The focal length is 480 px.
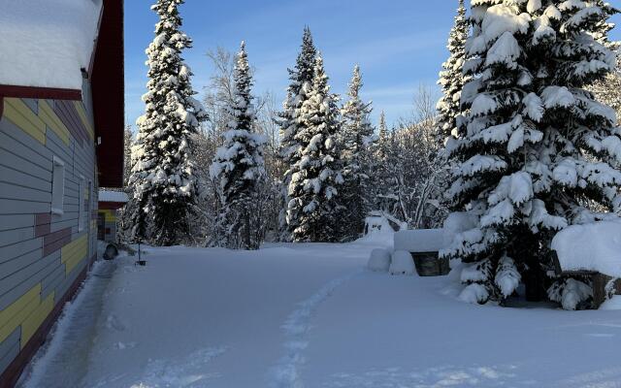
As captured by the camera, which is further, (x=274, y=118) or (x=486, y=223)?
(x=274, y=118)

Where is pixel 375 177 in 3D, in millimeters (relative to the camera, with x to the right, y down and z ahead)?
(6712, -1740, 48812)

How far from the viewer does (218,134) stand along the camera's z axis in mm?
41781

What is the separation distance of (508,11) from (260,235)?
89.7 ft

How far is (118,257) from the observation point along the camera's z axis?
18.9m

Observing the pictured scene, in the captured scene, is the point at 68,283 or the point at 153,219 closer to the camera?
the point at 68,283

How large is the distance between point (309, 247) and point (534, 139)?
17.2 meters

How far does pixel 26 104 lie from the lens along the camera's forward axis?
6453 millimetres

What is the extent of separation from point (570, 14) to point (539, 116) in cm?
232

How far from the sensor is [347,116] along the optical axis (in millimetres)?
44750

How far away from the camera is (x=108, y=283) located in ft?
39.5

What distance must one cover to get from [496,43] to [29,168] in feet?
28.1

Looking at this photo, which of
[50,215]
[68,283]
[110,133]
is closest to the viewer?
[50,215]

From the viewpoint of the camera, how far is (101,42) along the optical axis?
12.6 metres

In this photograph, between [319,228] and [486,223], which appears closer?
[486,223]

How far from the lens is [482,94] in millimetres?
9812

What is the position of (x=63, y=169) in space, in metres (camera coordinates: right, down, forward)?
(-4.79, -0.48, 9.24)

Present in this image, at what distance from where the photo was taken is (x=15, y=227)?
226 inches

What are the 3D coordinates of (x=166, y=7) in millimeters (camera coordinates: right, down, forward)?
(-8768, -11365, 28984)

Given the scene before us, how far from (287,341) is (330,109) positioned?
27.1 m

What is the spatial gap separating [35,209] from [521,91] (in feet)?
29.8

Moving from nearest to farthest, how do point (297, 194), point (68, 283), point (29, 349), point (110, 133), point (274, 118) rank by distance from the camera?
point (29, 349) < point (68, 283) < point (110, 133) < point (297, 194) < point (274, 118)

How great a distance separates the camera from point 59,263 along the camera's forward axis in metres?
8.86
